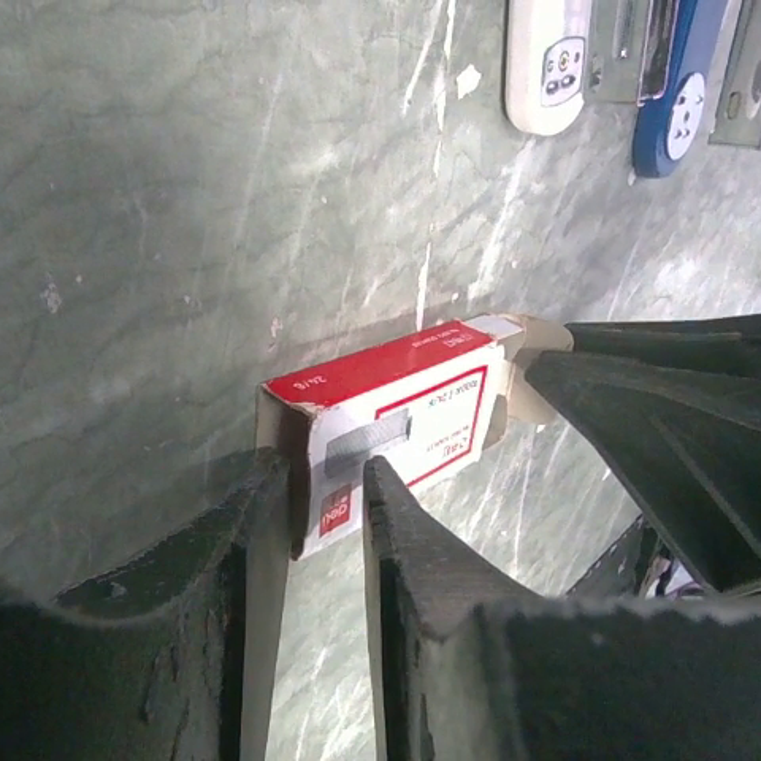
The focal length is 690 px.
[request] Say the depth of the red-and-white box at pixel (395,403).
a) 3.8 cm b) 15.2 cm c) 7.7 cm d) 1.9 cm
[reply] b
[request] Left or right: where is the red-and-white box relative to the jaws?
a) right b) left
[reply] a
